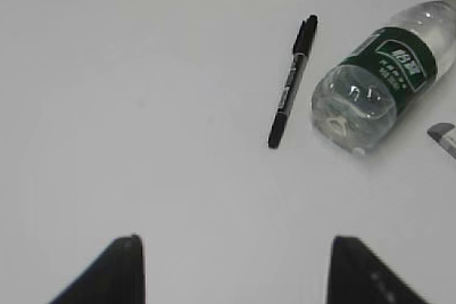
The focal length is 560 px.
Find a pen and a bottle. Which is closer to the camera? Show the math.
Pen: pixel (303, 47), depth ≈ 46.0 cm
Bottle: pixel (363, 96), depth ≈ 38.1 cm
Compare the depths: 38.1 < 46.0
Closer: bottle
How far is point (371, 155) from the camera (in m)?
0.41
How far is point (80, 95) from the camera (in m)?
0.44
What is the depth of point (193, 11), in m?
0.50
